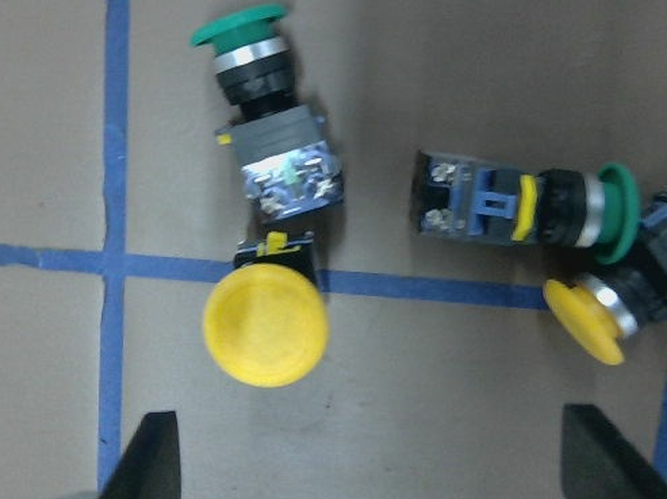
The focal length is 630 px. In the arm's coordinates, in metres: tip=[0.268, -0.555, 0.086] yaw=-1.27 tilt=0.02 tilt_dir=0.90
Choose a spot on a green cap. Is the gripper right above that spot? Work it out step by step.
Green cap: at (248, 26)
Going straight down, the gripper lands at: (349, 307)
Offset right in the picture ≈ -0.036 m
Offset up in the picture ≈ 0.112 m
Picture right, in the arm's axes = (cos(yaw), sin(yaw)) = (cos(-1.27), sin(-1.27)) = (0.296, -0.955)
Picture up, in the arm's axes = (-sin(yaw), cos(yaw)) = (0.955, 0.296)
Move = offset right × picture right + offset up × picture up = -0.036 × (0.296, -0.955) + 0.112 × (0.955, 0.296) = (0.096, 0.068) m
Goal = tip + move = (0.268, -0.555) + (0.096, 0.068) = (0.364, -0.487) m
Distance to move = √(0.096² + 0.068²) = 0.118 m
Lined up (within 0.02 m)? 0.118 ≥ 0.02, so no
